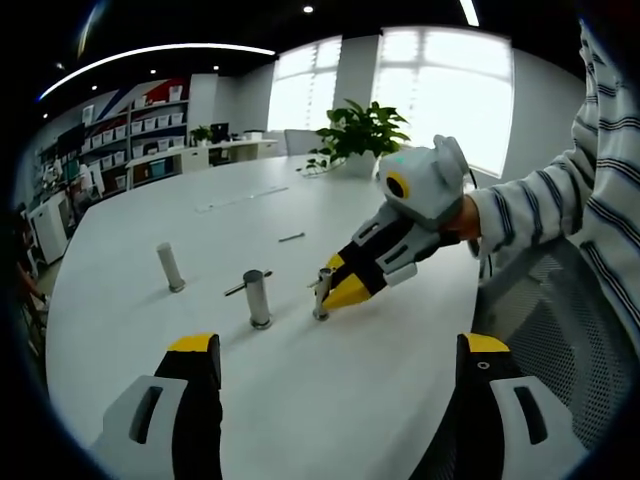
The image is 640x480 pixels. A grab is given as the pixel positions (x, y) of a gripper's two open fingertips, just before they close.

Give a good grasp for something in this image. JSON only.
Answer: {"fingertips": [[156, 272], [182, 261]]}

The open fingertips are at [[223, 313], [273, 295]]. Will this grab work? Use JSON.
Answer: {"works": true}

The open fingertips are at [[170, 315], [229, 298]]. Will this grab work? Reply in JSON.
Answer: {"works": false, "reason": "misses"}

